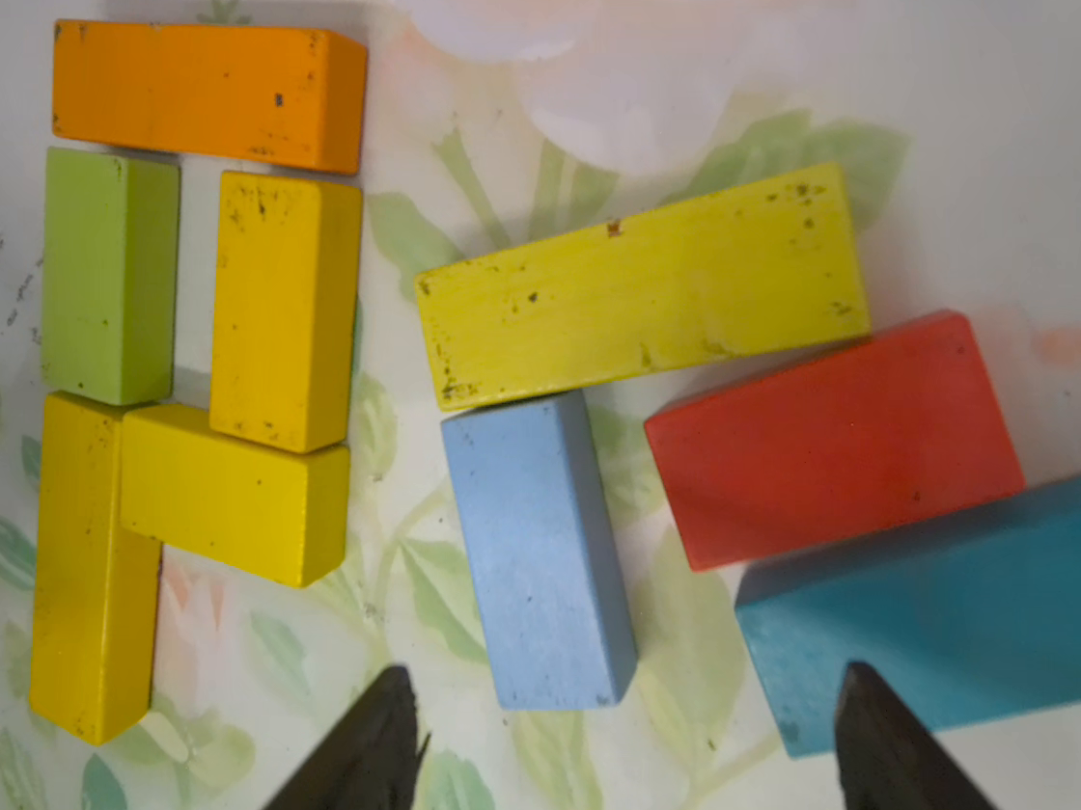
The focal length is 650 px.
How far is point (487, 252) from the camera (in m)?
0.150
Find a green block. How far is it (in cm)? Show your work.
Pixel: (110, 198)
Opposite edges: (104, 402), (113, 155)
Apparent size = sqrt((113 - 104)**2 + (402 - 155)**2) = 247 px
Physical size ~ 6.1 cm
Distance = focal length * physical size / apparent size = 650 * 6.1 / 247 = 16.1 cm
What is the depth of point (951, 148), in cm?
11.8
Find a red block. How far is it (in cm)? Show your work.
Pixel: (863, 443)
Opposite edges: (670, 504), (995, 397)
Apparent size = sqrt((995 - 670)**2 + (504 - 397)**2) = 342 px
Physical size ~ 5.9 cm
Distance = focal length * physical size / apparent size = 650 * 5.9 / 342 = 11.2 cm
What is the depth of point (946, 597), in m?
0.112
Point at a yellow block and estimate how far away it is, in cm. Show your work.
Pixel: (714, 278)
Opposite edges: (424, 327), (854, 248)
Apparent size = sqrt((854 - 424)**2 + (327 - 248)**2) = 437 px
Physical size ~ 8.8 cm
Distance = focal length * physical size / apparent size = 650 * 8.8 / 437 = 13.1 cm
